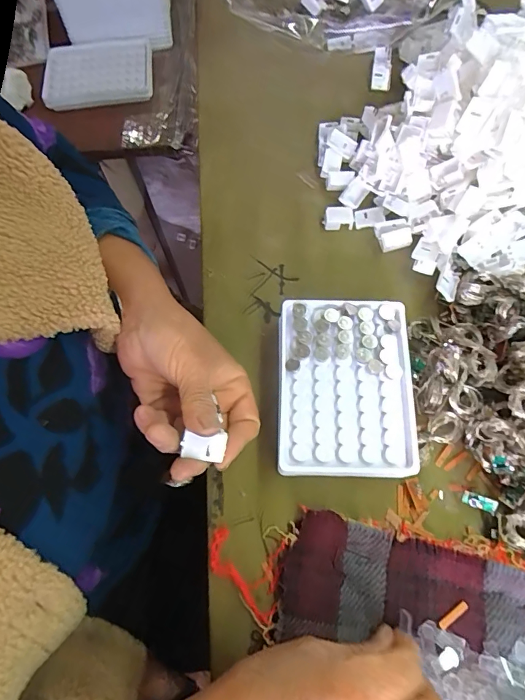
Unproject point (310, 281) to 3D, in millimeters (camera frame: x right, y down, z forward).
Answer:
(43, -61, 389)

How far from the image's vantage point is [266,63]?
49.7 cm

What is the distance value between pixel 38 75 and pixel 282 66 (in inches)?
12.61

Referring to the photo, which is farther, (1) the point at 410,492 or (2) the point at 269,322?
(2) the point at 269,322

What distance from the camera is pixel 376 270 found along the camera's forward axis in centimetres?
38.9

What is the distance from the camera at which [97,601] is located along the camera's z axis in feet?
1.25

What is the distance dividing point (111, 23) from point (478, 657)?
0.72 metres

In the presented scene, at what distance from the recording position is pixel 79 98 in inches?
20.95

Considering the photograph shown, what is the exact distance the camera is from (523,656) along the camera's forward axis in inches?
10.28

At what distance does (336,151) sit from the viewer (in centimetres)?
41.2

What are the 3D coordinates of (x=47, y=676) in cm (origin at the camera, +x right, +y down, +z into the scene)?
(-17.6, 26.7, 35.9)

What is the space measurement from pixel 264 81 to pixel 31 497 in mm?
474

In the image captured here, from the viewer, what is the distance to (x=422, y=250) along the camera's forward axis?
1.206 feet

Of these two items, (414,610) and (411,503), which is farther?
(411,503)

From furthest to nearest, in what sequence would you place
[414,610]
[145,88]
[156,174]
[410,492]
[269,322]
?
[156,174]
[145,88]
[269,322]
[410,492]
[414,610]

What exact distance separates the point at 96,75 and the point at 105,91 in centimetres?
3.0

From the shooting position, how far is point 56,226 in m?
0.29

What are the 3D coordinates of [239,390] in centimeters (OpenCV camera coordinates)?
(-1.7, 2.9, 31.1)

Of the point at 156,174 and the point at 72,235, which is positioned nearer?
the point at 72,235

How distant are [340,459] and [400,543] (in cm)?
6.6

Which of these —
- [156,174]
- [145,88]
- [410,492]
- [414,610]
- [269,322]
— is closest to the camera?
[414,610]

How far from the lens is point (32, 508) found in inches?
10.41

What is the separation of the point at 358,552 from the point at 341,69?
48.4 centimetres
